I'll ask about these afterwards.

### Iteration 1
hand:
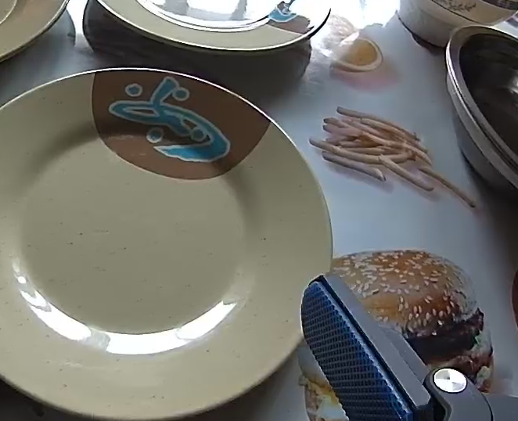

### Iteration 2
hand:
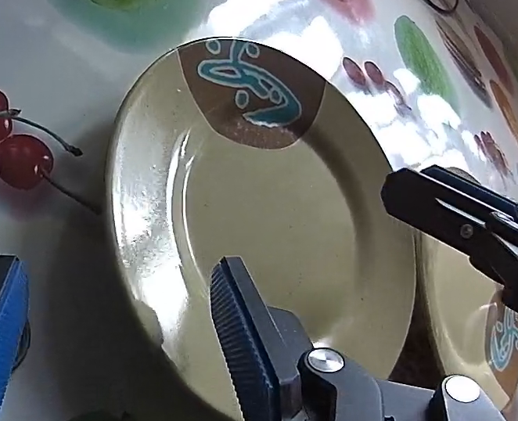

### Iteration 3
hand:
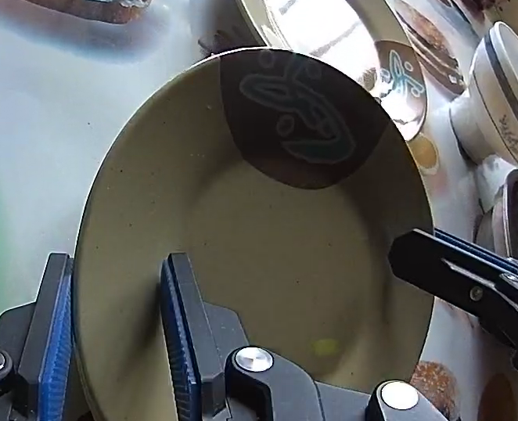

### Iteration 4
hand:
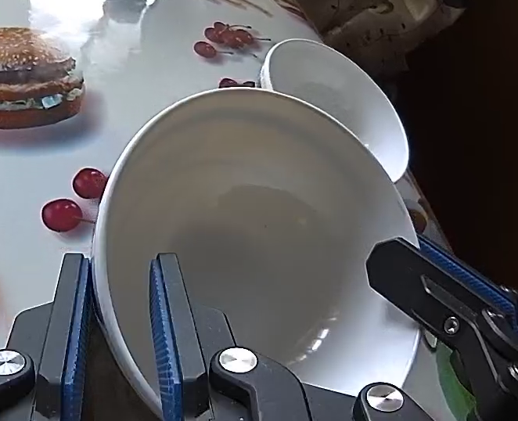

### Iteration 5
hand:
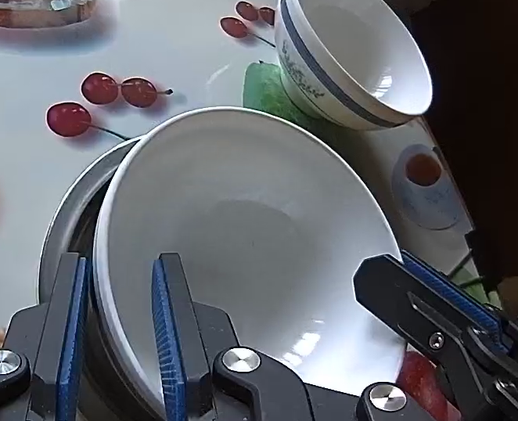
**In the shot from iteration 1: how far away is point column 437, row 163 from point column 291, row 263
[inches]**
4.5

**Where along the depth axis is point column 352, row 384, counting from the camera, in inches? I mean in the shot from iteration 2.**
3.2

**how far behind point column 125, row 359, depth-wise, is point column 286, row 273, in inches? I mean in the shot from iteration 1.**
1.1

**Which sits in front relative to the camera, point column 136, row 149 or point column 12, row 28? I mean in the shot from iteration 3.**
point column 136, row 149

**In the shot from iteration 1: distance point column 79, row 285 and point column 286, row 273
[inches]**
2.9

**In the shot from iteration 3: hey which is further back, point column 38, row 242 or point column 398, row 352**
point column 398, row 352

